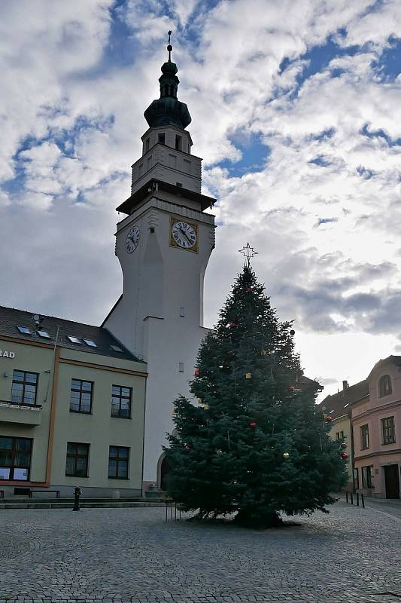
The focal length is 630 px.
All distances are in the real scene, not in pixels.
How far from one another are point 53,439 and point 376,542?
813 inches

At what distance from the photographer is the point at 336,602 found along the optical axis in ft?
28.3

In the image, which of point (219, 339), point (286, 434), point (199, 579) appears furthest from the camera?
point (219, 339)

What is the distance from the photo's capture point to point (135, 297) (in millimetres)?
41000

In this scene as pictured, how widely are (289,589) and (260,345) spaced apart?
1021 centimetres

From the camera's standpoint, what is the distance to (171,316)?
130ft

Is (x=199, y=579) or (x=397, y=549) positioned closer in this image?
(x=199, y=579)

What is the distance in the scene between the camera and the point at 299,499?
17047mm

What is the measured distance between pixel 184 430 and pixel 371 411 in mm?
25589

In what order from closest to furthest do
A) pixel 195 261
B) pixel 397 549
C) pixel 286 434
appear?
pixel 397 549
pixel 286 434
pixel 195 261

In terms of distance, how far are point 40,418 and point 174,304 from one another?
12.4 metres

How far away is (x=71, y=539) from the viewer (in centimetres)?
1397

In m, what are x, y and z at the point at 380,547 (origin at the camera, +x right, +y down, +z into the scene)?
(3.96, 5.41, 13.83)

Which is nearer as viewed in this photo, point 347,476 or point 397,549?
point 397,549

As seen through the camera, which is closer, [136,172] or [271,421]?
[271,421]

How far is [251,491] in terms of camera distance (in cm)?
1664

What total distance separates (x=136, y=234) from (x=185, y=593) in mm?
34563

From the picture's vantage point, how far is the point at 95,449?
33500 millimetres

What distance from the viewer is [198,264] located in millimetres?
42156

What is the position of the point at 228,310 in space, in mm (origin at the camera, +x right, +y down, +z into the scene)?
(907, 306, 20469)

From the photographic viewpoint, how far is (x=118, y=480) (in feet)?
112

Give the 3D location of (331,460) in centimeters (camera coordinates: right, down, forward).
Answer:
(352, 426, 1689)

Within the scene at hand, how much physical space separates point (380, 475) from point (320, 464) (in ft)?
81.6
